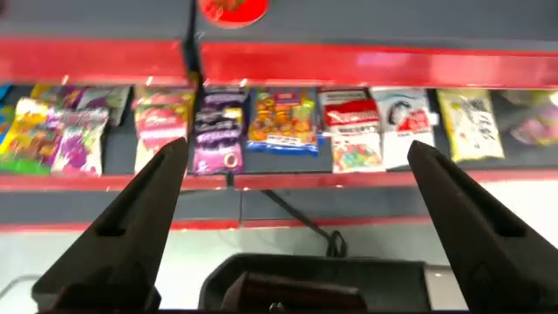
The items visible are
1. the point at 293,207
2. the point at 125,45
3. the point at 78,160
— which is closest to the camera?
the point at 125,45

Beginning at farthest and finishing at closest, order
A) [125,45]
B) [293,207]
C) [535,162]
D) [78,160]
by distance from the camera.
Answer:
[293,207], [535,162], [78,160], [125,45]

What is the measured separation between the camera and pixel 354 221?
1044mm

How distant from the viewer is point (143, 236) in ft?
0.269

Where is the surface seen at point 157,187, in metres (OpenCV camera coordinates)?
(-0.040, 0.009, 0.095)

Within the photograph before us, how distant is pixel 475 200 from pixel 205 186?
59.6 centimetres

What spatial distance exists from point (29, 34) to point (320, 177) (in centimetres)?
52.9

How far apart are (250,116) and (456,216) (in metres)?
0.566

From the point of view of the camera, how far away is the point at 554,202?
120.9 centimetres

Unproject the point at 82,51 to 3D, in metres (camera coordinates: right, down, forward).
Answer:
(-0.169, -0.095, 0.243)

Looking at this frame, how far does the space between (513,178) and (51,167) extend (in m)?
1.131

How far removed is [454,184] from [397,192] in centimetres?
107.2

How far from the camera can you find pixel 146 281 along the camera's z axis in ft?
0.273

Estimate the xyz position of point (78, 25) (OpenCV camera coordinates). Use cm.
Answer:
(-17.1, -11.6, 24.1)

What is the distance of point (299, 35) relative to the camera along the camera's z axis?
0.251 metres

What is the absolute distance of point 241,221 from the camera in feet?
3.194

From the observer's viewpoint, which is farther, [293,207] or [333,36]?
[293,207]

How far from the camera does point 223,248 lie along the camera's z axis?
1.056 m

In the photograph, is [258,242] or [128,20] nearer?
[128,20]

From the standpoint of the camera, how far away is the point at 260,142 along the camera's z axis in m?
0.618

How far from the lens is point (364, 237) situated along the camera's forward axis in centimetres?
112.8

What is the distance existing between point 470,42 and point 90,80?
36.1cm

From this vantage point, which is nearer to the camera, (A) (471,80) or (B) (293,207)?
(A) (471,80)
